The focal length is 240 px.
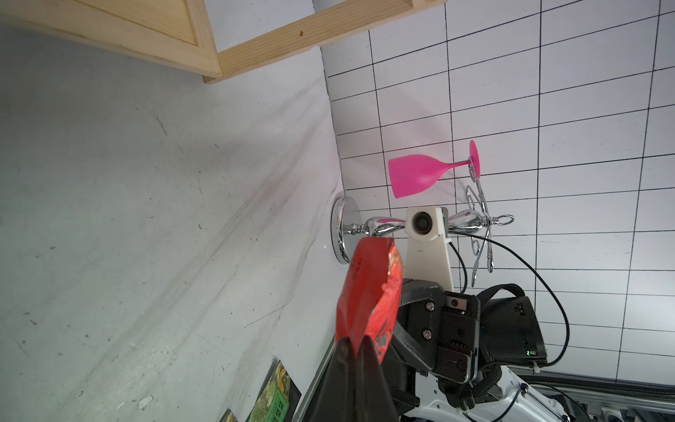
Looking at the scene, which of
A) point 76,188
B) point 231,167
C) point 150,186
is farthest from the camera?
point 231,167

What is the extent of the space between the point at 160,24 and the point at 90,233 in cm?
15.1

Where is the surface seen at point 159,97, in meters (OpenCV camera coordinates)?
(-0.159, -0.089, 0.197)

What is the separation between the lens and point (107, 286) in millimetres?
159

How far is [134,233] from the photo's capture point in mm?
175

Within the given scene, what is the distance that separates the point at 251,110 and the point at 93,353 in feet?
0.842

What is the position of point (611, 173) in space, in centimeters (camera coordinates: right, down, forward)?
(51.6, -7.3, 46.6)

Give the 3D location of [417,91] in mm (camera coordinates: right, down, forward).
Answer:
(157, -258, 543)

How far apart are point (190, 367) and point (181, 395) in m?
0.019

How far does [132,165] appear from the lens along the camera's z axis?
0.177 metres

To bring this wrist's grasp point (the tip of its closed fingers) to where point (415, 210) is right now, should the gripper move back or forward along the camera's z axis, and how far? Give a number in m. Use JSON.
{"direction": "forward", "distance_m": 0.148}

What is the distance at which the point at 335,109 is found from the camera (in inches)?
23.89

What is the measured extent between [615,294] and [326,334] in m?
0.629

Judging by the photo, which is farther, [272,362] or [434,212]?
[272,362]

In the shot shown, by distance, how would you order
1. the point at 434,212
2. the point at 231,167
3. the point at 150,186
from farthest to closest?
the point at 231,167 → the point at 434,212 → the point at 150,186

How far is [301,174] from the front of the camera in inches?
16.07

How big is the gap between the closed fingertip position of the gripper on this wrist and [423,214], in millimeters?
167

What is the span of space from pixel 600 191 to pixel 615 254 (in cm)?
13.5

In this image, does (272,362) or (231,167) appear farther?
(272,362)

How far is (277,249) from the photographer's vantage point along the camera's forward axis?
0.334 meters

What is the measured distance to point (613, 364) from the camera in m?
0.554

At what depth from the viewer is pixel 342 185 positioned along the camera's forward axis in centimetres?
59.1

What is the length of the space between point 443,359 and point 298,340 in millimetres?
243

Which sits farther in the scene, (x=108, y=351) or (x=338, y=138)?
(x=338, y=138)

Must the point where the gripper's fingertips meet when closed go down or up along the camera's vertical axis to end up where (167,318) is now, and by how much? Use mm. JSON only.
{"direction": "down", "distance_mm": 31}

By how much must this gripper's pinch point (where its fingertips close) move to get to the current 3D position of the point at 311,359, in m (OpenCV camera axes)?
(-0.064, 0.181, 0.302)

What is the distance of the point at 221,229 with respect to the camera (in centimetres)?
24.8
